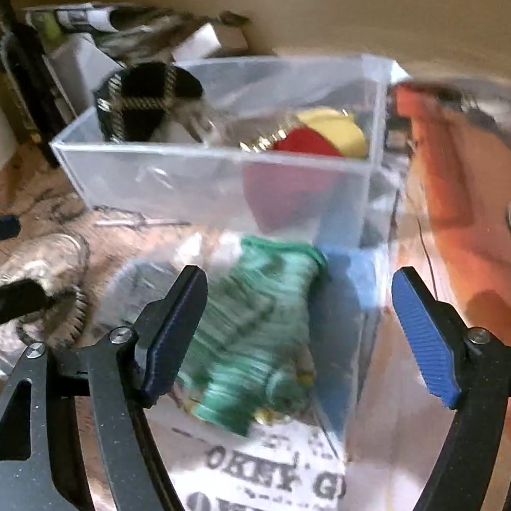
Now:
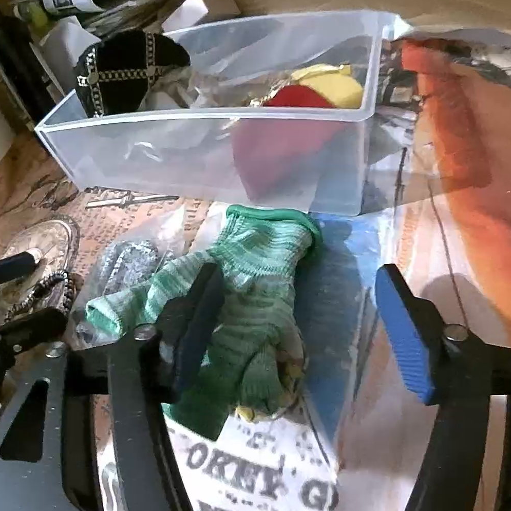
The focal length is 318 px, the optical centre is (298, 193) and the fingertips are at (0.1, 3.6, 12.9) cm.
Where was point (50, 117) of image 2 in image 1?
[66, 135]
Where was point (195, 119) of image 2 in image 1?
[212, 156]
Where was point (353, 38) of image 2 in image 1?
[354, 81]
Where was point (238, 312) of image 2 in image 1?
[262, 328]
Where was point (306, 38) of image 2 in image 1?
[311, 79]
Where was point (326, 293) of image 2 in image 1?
[331, 315]
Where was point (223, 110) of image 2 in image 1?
[238, 149]
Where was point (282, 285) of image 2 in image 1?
[297, 307]
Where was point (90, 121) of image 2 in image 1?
[110, 146]
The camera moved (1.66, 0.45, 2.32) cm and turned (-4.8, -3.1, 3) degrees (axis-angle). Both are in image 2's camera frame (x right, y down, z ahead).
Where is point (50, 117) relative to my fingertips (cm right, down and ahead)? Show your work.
Match in image 1: (66, 135)
Lens distortion: too large to triangulate
Depth by eye ~ 20.0 cm
Right of the camera ~ -20.9 cm
Down from the camera ~ -6.4 cm
Offset = (right, down, depth) - fingertips = (-20.9, -6.4, 20.0) - (0.1, 3.6, 12.9) = (-21.0, -10.0, 7.1) cm
Between the fingers? no
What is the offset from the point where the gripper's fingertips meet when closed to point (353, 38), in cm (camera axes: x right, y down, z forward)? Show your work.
Match in image 1: (354, 81)
Lens distortion: too large to triangulate
Depth by eye ~ 26.8 cm
Right of the camera ~ 5.0 cm
Down from the camera ~ -14.4 cm
Offset = (right, down, depth) - fingertips = (5.0, -14.4, 26.8) - (0.1, 3.6, 12.9) = (4.9, -18.0, 13.9) cm
Between the fingers? no
